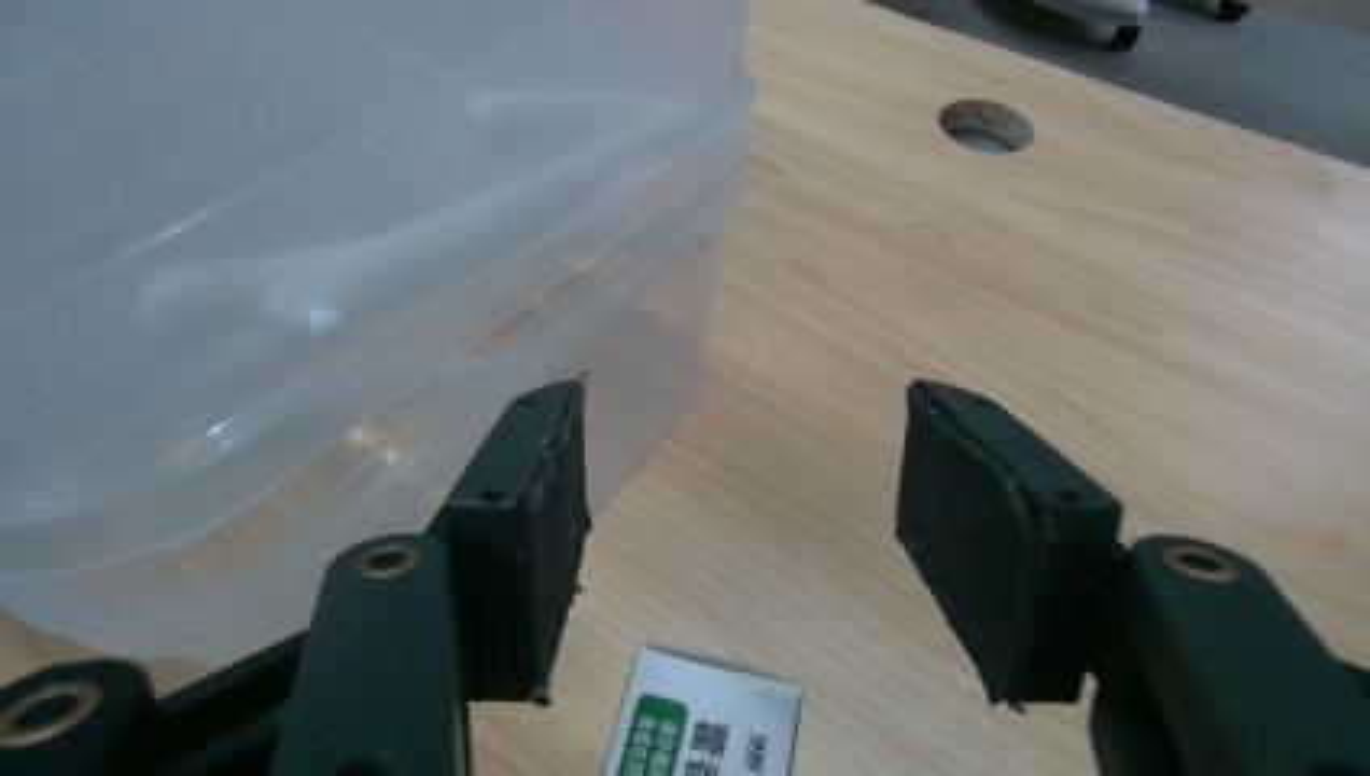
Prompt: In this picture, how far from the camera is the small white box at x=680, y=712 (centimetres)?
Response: 11 cm.

